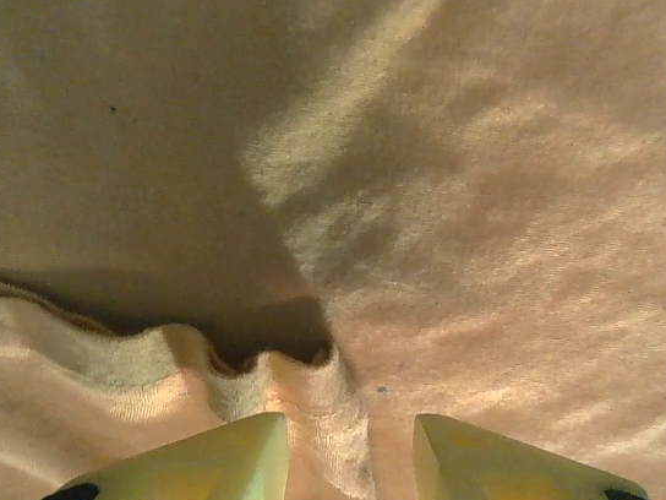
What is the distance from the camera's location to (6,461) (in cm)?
11.4

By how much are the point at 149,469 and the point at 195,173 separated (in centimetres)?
5.5

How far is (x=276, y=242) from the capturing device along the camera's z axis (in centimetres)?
10.3

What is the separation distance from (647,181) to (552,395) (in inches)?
2.31

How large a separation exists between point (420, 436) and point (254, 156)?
0.206 feet

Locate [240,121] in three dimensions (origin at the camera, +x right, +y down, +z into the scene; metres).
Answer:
(-0.018, -0.025, 0.095)

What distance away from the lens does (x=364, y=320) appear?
0.112 metres

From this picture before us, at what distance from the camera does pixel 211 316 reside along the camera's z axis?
0.107 metres

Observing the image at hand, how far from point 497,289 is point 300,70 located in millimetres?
67

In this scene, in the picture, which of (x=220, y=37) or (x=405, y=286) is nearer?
(x=220, y=37)

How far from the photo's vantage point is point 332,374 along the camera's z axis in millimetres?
106

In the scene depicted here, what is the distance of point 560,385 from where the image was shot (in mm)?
124

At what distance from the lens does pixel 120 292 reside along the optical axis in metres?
0.103

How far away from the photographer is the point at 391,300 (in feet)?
0.365

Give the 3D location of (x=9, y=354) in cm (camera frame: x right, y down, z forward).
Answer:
(-7.1, 2.3, 10.4)

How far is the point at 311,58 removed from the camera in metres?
0.093

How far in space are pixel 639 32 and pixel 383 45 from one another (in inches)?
2.13

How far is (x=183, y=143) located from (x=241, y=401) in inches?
2.20

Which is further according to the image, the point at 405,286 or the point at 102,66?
the point at 405,286

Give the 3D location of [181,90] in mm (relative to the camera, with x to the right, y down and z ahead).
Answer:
(-29, -30, 92)
